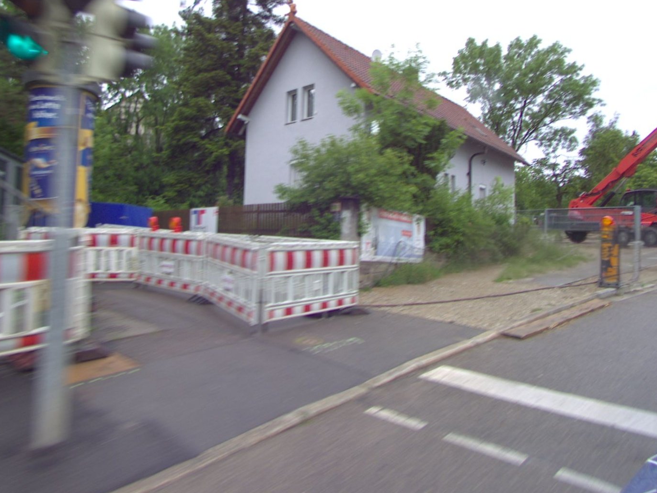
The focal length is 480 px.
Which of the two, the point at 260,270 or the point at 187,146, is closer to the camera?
the point at 260,270

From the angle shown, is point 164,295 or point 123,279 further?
point 123,279

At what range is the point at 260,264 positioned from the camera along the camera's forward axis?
590 centimetres

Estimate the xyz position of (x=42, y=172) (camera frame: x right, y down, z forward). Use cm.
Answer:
(-602, -149, 944)

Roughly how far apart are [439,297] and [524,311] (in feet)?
5.49

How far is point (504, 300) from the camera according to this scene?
30.1 feet

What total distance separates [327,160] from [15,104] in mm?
7197

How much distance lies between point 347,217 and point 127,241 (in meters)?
4.43

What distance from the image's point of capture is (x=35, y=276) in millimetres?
4055

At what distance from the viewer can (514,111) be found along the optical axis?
152 feet

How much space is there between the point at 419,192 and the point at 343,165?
2802 mm

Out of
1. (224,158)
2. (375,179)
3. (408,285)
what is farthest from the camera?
(224,158)

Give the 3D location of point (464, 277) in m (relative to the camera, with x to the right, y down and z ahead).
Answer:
(3.32, 0.74, 12.22)

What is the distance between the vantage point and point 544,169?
46235mm

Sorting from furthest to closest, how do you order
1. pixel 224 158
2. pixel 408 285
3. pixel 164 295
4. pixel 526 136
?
pixel 526 136 > pixel 224 158 > pixel 408 285 > pixel 164 295

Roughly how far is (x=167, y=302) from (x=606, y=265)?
9950 millimetres

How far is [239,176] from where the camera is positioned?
21.9 metres

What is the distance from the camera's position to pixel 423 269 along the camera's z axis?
11471 mm

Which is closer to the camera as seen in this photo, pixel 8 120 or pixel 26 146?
pixel 26 146

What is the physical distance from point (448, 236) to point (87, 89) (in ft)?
39.5

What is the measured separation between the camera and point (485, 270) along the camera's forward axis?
14.4 metres

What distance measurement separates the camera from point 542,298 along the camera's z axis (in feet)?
31.0

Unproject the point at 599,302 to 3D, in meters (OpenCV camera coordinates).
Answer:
(5.08, 1.00, 9.60)
